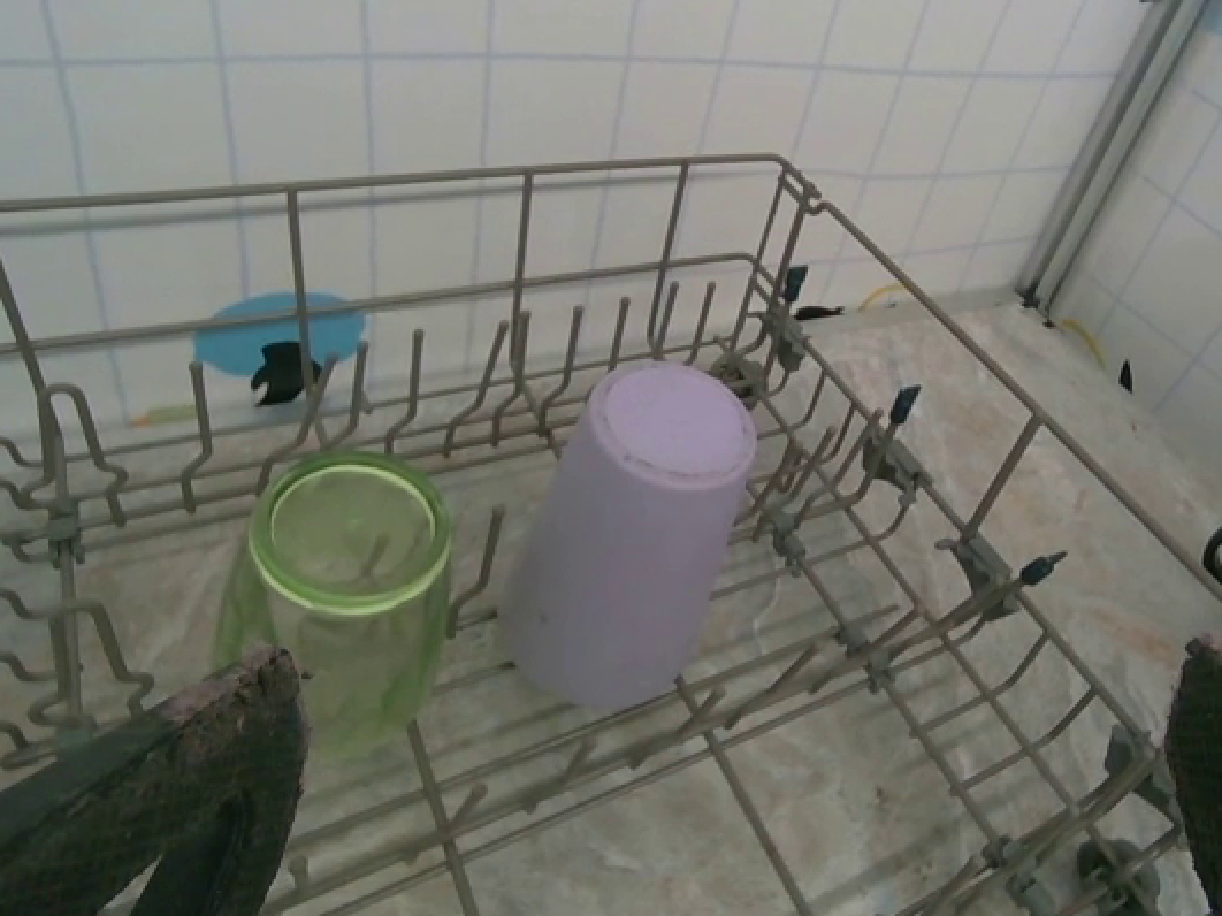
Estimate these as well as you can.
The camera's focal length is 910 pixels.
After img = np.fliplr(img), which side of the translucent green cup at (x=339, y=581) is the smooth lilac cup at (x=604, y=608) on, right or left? Left.
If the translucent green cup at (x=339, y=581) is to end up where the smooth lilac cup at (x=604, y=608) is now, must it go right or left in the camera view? Right.
